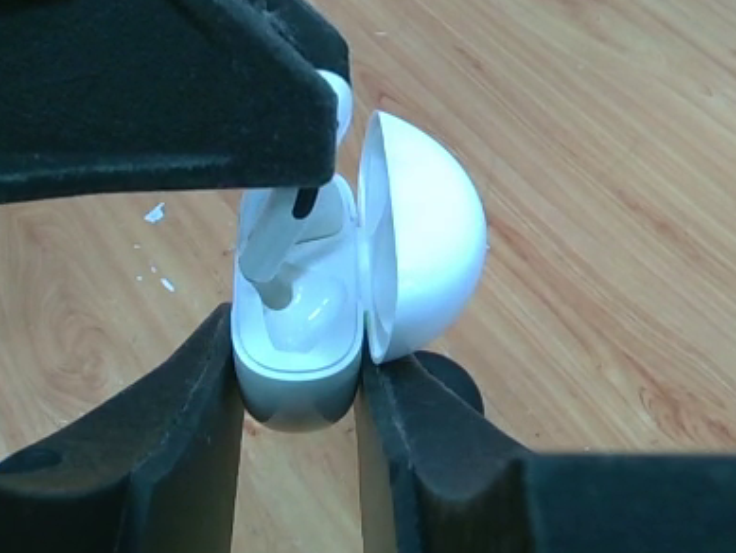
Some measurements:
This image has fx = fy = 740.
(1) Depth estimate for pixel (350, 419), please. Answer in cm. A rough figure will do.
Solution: 31 cm.
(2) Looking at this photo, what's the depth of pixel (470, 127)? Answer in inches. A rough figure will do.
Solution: It's 16 in away.
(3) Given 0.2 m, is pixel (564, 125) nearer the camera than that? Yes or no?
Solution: no
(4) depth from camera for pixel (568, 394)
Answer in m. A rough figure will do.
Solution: 0.33 m or so.
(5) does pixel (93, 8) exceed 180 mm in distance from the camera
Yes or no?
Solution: no
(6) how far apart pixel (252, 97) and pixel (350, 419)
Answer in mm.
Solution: Around 235 mm, point to point.
